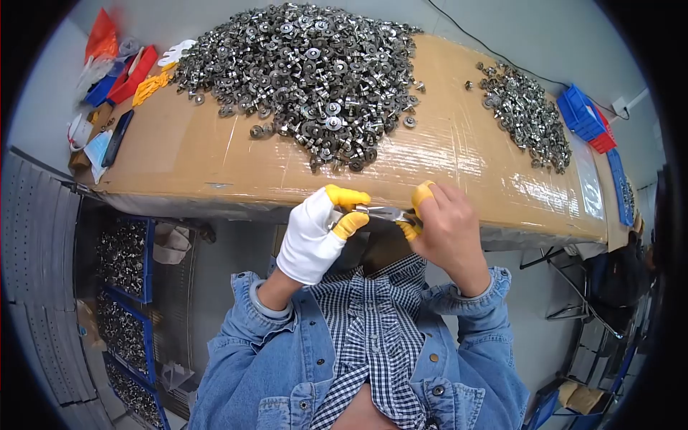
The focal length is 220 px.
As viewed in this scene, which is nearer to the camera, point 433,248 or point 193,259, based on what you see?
point 433,248

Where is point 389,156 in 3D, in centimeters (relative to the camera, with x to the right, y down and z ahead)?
(8.2, -9.7, 31.9)

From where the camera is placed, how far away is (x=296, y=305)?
0.35 metres

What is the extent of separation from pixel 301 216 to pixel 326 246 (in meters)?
0.04

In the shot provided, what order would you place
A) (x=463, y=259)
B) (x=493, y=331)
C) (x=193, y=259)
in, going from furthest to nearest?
(x=193, y=259)
(x=493, y=331)
(x=463, y=259)

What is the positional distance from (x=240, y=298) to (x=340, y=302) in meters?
0.18

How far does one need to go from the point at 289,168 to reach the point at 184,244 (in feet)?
2.62

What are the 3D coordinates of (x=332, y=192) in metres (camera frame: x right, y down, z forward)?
(-0.003, -0.030, 0.241)

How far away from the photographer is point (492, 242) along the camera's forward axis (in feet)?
1.18

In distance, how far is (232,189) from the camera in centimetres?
31.3

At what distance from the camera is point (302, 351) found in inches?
9.62

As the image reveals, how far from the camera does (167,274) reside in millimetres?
817

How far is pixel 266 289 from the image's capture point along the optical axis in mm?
287

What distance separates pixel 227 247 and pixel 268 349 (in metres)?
0.86

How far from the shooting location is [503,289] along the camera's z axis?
24.6cm

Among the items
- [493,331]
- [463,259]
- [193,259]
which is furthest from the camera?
[193,259]

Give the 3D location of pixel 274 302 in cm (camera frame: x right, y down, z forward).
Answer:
(-8.4, 11.4, 28.5)

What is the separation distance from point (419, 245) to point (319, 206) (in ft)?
0.40

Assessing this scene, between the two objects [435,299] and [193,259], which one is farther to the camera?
[193,259]

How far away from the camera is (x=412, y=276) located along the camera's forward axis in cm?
48.2

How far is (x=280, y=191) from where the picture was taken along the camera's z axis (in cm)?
31.5

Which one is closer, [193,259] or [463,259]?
[463,259]

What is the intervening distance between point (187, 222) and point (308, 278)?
0.92 meters
